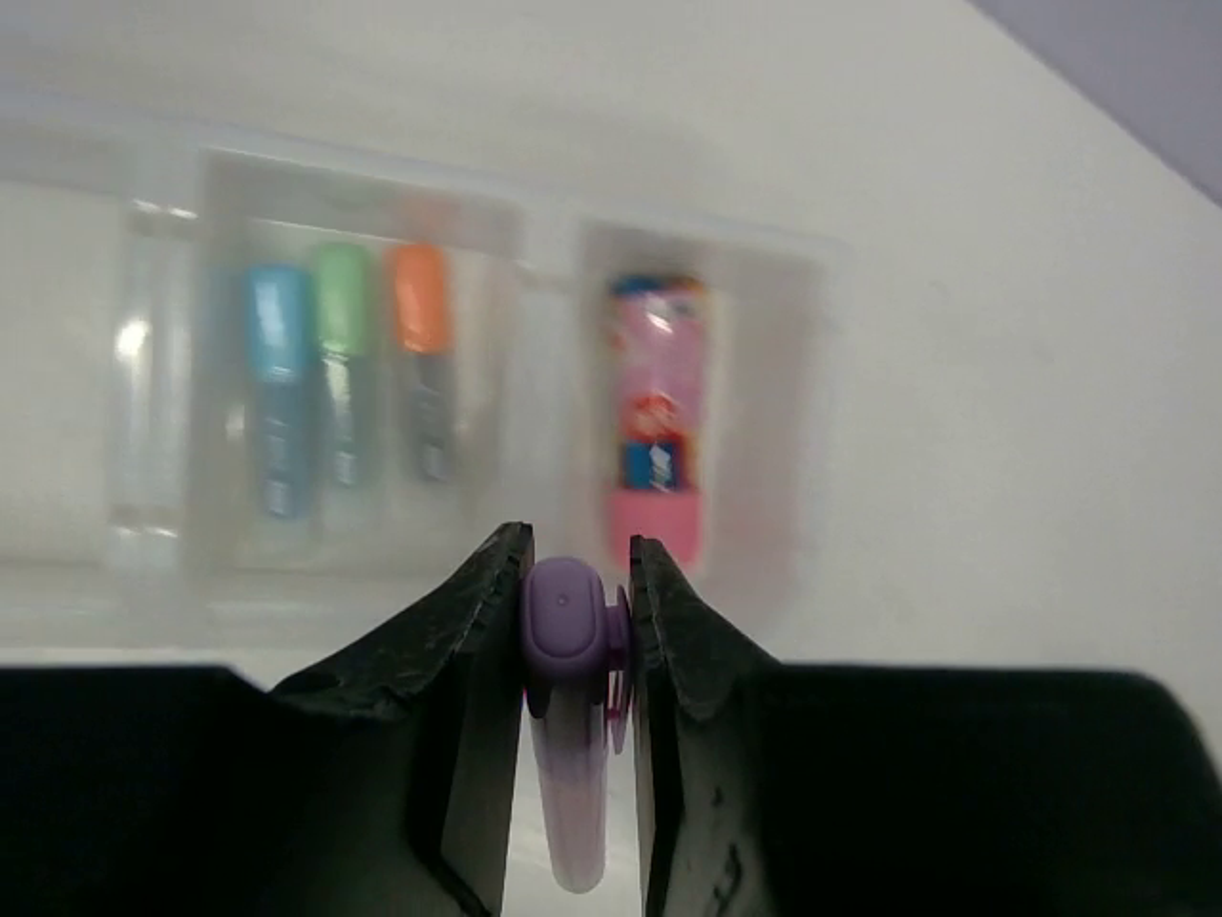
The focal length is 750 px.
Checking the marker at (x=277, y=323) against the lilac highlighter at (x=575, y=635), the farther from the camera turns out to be the marker.
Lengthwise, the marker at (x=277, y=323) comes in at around 9.7 cm.
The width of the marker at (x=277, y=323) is 2.0 cm.
